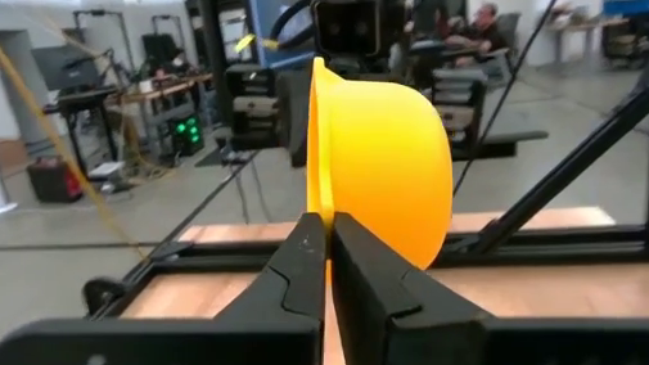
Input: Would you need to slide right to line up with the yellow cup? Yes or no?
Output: yes
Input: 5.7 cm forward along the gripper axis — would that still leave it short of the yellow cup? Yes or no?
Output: no
